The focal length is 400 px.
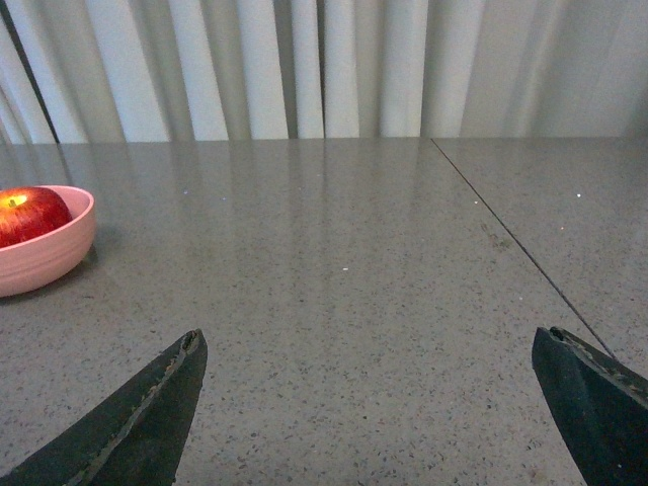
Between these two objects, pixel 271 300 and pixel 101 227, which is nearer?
pixel 271 300

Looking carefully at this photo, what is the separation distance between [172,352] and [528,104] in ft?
2.617

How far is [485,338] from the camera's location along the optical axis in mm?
273

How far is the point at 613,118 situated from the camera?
724 mm

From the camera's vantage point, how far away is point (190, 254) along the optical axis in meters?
0.377

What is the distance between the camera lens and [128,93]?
0.686 meters

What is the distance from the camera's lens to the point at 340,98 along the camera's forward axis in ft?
2.253

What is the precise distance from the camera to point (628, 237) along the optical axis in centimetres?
39.6

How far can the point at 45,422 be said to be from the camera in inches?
8.71

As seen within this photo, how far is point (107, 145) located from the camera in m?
0.704

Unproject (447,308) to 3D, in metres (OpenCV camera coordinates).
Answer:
(0.092, 0.046, 0.303)

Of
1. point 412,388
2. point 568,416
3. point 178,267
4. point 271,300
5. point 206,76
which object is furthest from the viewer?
point 206,76

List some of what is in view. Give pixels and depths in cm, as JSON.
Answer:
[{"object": "apple", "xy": [30, 215], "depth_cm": 31.9}, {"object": "bowl", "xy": [56, 258], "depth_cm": 30.8}, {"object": "grey table", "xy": [354, 285], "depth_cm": 33.1}]

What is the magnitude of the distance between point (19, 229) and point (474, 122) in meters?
0.691

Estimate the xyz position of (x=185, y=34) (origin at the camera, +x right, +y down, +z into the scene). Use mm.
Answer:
(-222, -341, 641)

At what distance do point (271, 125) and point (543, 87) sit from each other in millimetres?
485

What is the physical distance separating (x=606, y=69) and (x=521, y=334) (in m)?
0.644

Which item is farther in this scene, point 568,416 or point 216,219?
point 216,219
